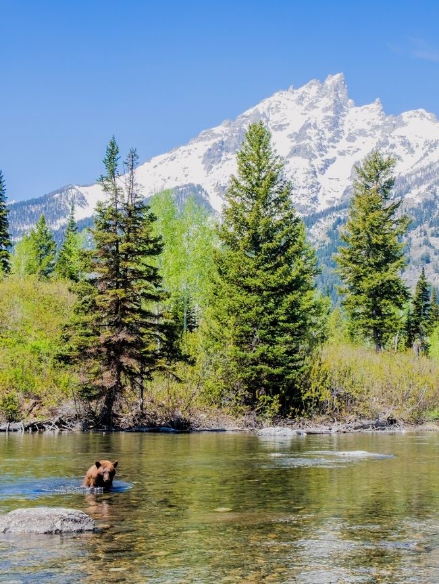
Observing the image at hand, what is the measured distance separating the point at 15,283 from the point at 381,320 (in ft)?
103

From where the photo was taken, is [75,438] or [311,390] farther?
[311,390]

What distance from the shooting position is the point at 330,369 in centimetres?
4344

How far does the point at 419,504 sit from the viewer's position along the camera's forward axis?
12992 millimetres

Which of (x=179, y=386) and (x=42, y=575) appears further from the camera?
(x=179, y=386)

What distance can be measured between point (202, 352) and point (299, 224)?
1290 cm

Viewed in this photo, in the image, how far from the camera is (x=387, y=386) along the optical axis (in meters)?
44.9

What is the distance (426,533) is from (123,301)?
28.9 meters

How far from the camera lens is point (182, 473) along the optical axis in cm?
1764

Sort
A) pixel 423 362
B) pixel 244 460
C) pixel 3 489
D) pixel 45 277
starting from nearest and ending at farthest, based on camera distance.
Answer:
1. pixel 3 489
2. pixel 244 460
3. pixel 423 362
4. pixel 45 277

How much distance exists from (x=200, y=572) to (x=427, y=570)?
270cm

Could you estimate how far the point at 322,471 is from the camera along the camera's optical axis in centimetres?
1848

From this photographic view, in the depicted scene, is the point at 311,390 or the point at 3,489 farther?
the point at 311,390

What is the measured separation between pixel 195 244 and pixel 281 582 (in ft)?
166

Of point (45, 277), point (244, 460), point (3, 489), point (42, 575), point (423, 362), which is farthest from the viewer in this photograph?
point (45, 277)

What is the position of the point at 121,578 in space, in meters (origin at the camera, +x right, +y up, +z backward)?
(-1.12, -3.27, -7.75)

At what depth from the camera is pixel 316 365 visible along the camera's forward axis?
1686 inches

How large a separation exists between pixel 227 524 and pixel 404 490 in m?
5.57

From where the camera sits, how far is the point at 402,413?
44.6 metres

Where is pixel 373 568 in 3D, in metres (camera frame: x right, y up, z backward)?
(1.85, -3.34, -8.19)

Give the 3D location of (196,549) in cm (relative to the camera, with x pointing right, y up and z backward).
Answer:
(-31, -350, -920)

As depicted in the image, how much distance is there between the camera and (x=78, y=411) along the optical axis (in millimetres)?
37188

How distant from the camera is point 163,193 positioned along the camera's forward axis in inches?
2414
